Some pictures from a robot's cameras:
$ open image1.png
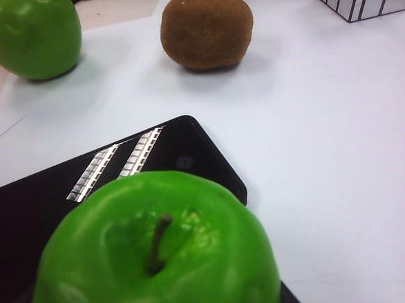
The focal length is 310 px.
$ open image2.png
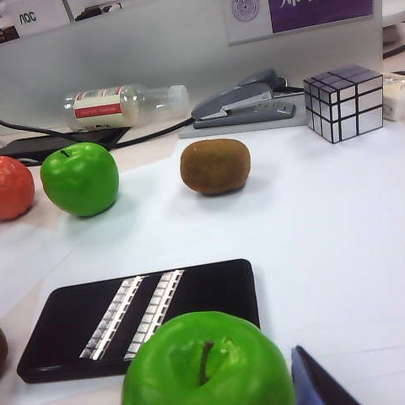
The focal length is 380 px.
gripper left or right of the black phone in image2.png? right
